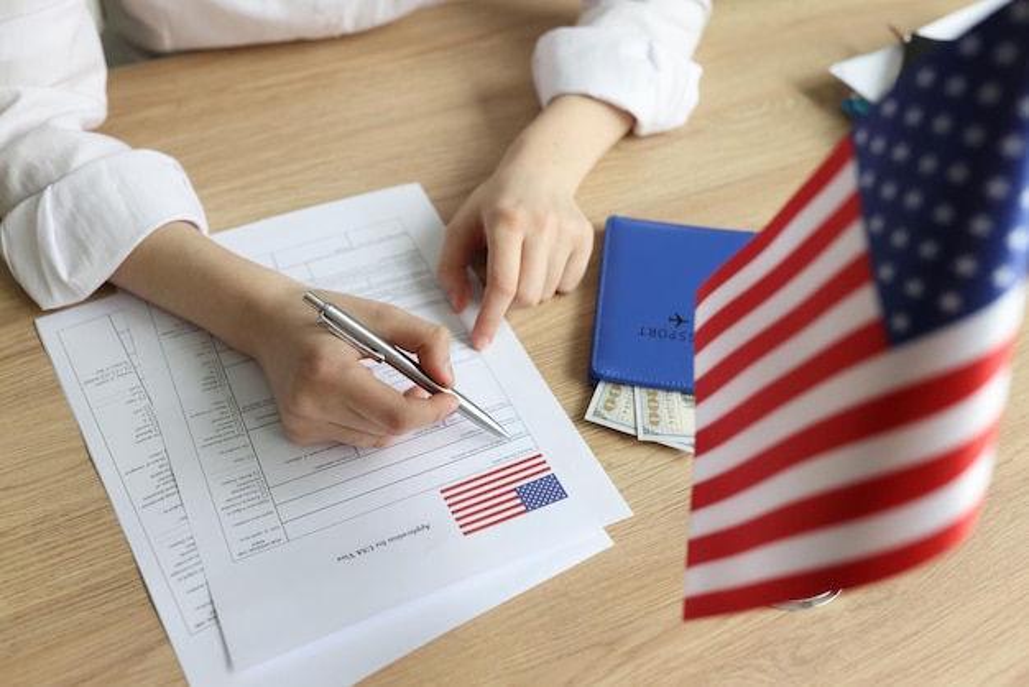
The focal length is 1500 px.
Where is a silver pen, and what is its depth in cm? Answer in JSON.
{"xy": [393, 359], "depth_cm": 80.6}
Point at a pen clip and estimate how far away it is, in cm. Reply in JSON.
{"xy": [349, 337], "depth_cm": 80.9}
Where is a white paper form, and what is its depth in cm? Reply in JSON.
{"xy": [170, 536], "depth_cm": 76.8}
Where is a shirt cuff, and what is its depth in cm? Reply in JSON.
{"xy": [618, 74], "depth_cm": 100.7}
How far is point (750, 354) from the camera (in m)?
0.688
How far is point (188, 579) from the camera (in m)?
0.754
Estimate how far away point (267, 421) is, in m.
0.821
